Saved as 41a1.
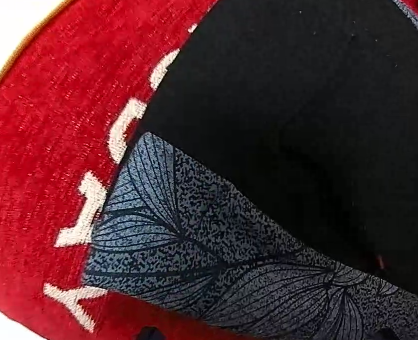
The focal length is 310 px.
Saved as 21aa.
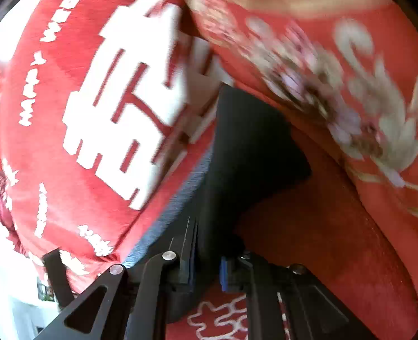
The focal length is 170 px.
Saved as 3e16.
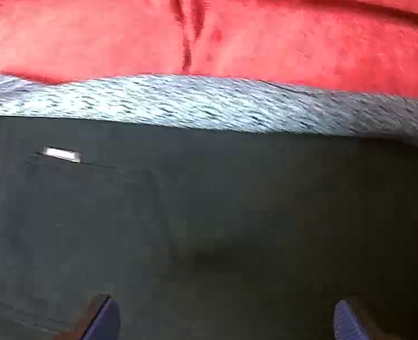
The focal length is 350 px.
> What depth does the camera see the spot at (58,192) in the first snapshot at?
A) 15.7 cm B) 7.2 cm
A)
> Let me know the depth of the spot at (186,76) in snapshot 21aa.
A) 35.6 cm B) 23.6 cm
B)
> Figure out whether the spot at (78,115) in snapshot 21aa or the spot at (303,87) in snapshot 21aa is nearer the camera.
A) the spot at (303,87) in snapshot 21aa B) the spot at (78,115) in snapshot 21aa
A)
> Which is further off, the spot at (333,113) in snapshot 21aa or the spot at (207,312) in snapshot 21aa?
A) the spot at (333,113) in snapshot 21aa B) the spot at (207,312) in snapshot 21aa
B)
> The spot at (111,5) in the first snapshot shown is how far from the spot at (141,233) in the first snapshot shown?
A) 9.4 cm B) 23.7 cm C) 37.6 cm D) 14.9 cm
D)
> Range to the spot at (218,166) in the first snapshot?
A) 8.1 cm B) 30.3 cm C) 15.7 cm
C)
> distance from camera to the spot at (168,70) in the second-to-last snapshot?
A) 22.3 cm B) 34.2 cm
A)
